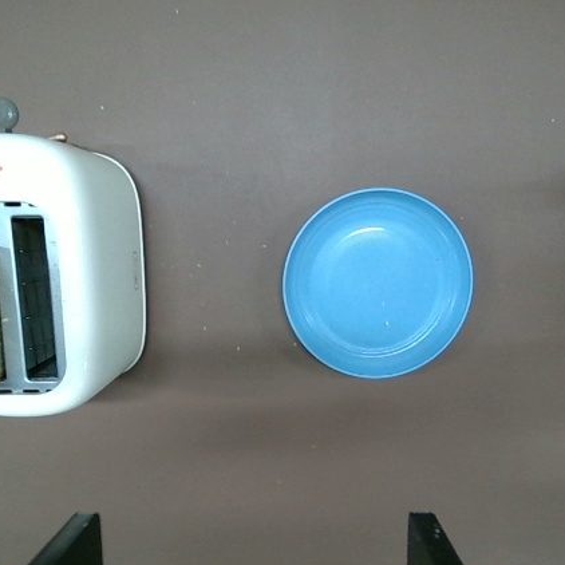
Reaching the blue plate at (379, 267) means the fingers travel 10 centimeters to the right, 9 centimeters up and 40 centimeters forward.
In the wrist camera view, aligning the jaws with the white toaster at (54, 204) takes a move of 17 centimeters to the left and 13 centimeters up.
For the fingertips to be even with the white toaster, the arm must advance 23 centimeters.
